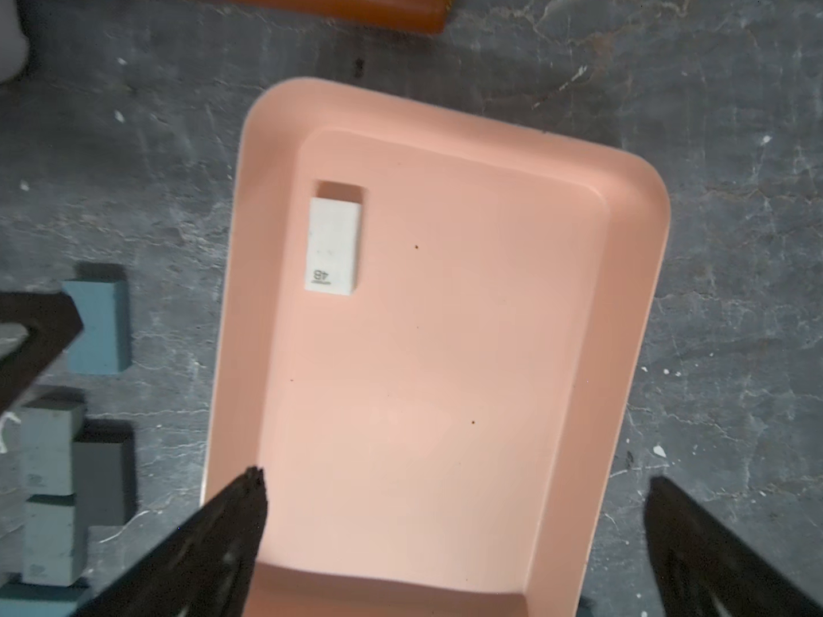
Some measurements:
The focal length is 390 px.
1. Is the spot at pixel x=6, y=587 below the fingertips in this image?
Yes.
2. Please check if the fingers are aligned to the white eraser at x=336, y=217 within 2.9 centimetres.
No.
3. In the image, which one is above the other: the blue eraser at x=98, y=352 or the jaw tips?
The blue eraser at x=98, y=352.
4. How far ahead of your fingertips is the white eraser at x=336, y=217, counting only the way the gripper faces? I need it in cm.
12.3 centimetres.
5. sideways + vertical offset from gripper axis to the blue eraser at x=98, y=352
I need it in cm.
Left: 18.4 centimetres and down: 3.2 centimetres.
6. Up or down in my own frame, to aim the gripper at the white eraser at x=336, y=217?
Up.
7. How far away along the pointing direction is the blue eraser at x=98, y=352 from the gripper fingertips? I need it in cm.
9.3 centimetres.
